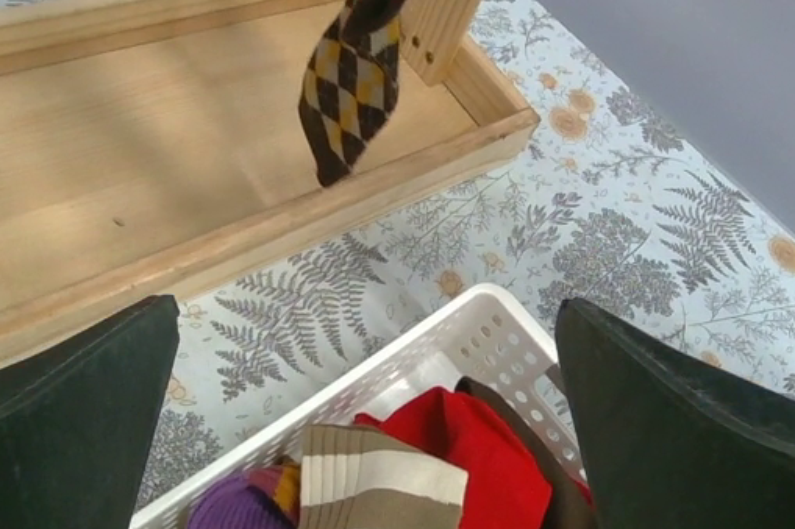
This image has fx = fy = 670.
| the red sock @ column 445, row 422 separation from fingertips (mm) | 217 |
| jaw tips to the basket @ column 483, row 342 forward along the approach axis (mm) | 136 |
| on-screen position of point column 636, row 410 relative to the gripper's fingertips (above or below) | below |
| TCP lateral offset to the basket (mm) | right: 69 |
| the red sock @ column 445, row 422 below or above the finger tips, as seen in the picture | below |
